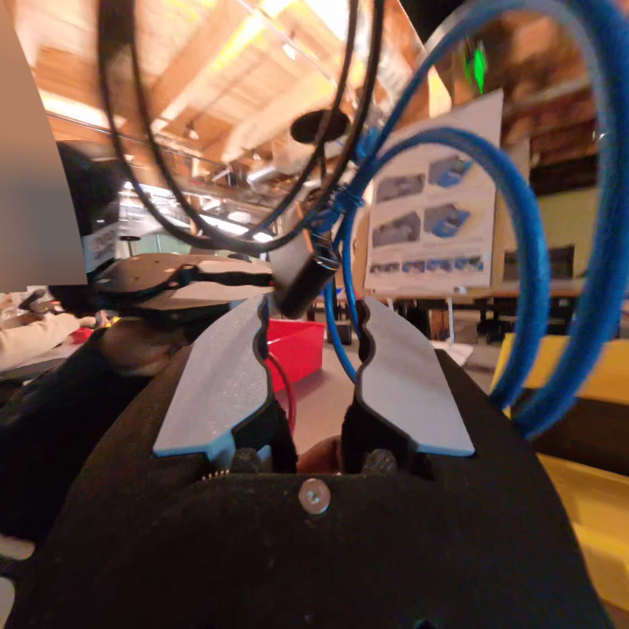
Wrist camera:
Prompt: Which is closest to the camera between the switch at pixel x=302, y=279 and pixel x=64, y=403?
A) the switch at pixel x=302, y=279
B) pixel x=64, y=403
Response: A)

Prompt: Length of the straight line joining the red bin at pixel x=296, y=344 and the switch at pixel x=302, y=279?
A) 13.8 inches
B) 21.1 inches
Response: A)

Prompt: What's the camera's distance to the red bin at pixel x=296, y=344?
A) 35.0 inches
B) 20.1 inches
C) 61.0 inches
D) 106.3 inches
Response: B)

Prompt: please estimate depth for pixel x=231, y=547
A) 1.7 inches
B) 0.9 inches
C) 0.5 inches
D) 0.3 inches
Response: A)

